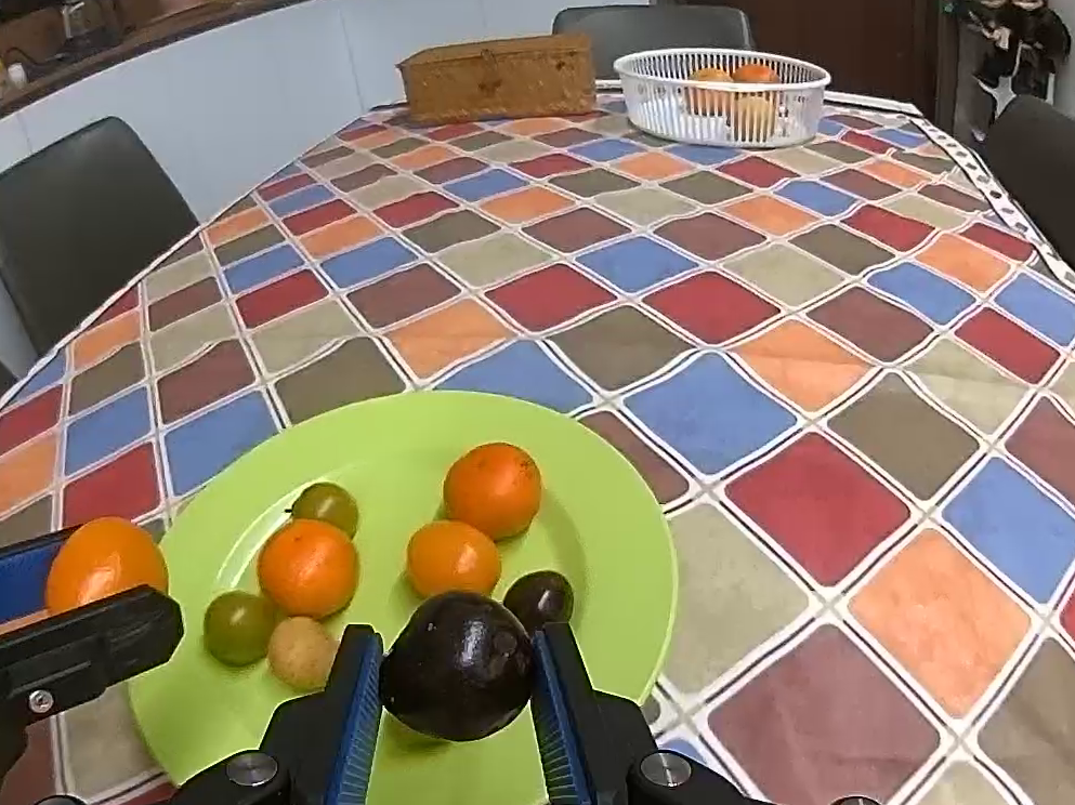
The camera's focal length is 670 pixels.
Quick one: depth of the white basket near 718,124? 622 millimeters
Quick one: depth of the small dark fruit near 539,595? 223 millimeters
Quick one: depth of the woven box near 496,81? 766 millimeters
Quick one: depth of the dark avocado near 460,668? 112 millimeters
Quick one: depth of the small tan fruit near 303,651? 223 millimeters
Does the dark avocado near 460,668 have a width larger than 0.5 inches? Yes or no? yes
